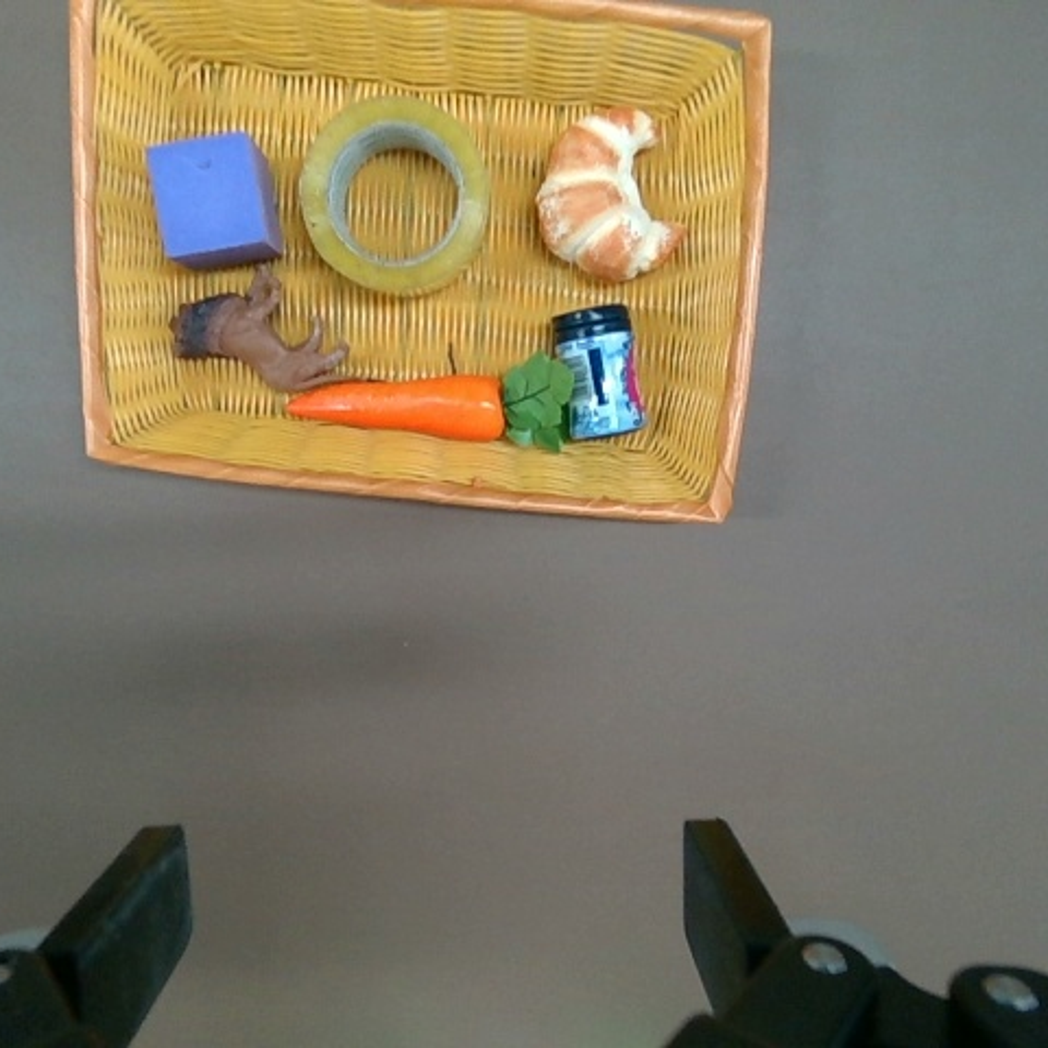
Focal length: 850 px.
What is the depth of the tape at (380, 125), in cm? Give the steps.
True size ≈ 11.2 cm
Opposite edges: (394, 99), (394, 293)
Apparent size = 293 − 99 = 194 px
Distance from the camera = focal length × true size / apparent size = 850 × 11.2 / 194 = 49.1 cm
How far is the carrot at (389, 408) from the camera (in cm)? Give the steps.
True size ≈ 14.0 cm
Opposite edges: (289, 408), (503, 408)
Apparent size = 503 − 289 = 214 px
Distance from the camera = focal length × true size / apparent size = 850 × 14.0 / 214 = 55.6 cm
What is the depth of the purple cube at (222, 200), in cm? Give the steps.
True size ≈ 6.7 cm
Opposite edges: (157, 211), (274, 192)
Apparent size = √((274 − 157)² + (211 − 192)²) = 119 px
Distance from the camera = focal length × true size / apparent size = 850 × 6.7 / 119 = 47.9 cm
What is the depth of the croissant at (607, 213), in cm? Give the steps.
True size ≈ 9.7 cm
Opposite edges: (580, 120), (626, 277)
Apparent size = √((626 − 580)² + (277 − 120)²) = 164 px
Distance from the camera = focal length × true size / apparent size = 850 × 9.7 / 164 = 50.3 cm
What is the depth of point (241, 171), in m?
0.481
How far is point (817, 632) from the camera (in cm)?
58.3
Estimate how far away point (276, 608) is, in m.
0.580
